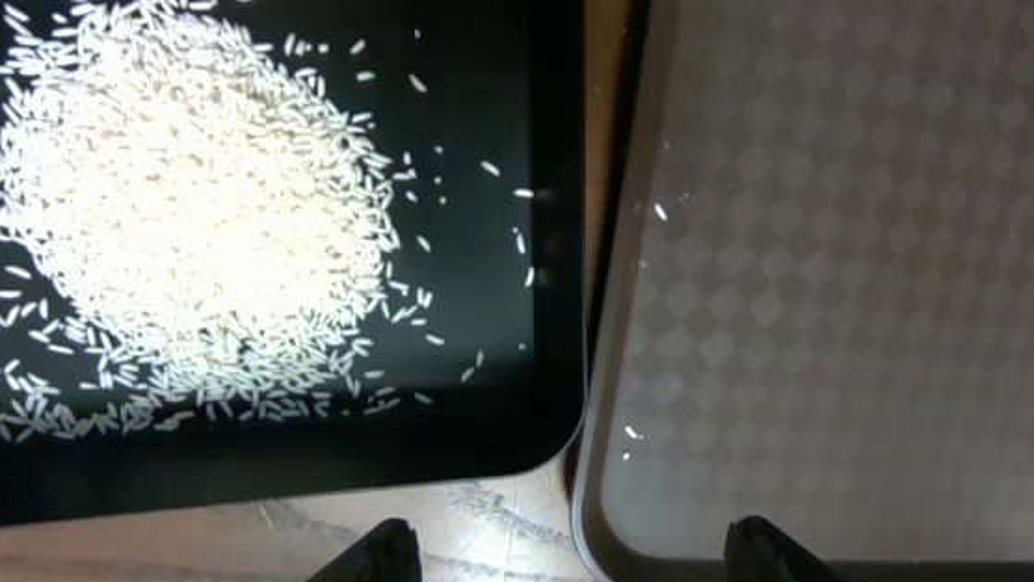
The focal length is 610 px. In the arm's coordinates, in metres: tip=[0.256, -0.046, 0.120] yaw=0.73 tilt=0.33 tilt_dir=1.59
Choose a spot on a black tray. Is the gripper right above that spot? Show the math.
Black tray: pixel (495, 54)
Spot straight below the gripper: (488, 355)
Gap right in the picture ≈ 0.004 m
Gap up in the picture ≈ 0.101 m
Picture right, in the arm's axes = (cos(yaw), sin(yaw)) = (cos(0.73), sin(0.73)) = (0.745, 0.667)
Picture up, in the arm's axes = (-sin(yaw), cos(yaw)) = (-0.667, 0.745)
Move = gap right × picture right + gap up × picture up = 0.004 × (0.745, 0.667) + 0.101 × (-0.667, 0.745) = (-0.064, 0.078) m
Target = tip + move = (0.256, -0.046) + (-0.064, 0.078) = (0.192, 0.032) m
Length of the move = √((-0.064)² + 0.078²) = 0.101 m
Lined up (within 0.02 m)? 0.101 ≥ 0.02, so no
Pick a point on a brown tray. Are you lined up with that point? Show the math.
Brown tray: pixel (874, 374)
Spot straight below the gripper: (488, 355)
Gap right in the picture ≈ 0.163 m
Gap up in the picture ≈ -0.016 m
Picture right, in the arm's axes = (cos(yaw), sin(yaw)) = (cos(0.73), sin(0.73)) = (0.745, 0.667)
Picture up, in the arm's axes = (-sin(yaw), cos(yaw)) = (-0.667, 0.745)
Move = gap right × picture right + gap up × picture up = 0.163 × (0.745, 0.667) + (-0.016) × (-0.667, 0.745) = (0.132, 0.097) m
Target = tip + move = (0.256, -0.046) + (0.132, 0.097) = (0.388, 0.051) m
Length of the move = √(0.132² + 0.097²) = 0.164 m
Lined up (within 0.02 m)? 0.164 ≥ 0.02, so no
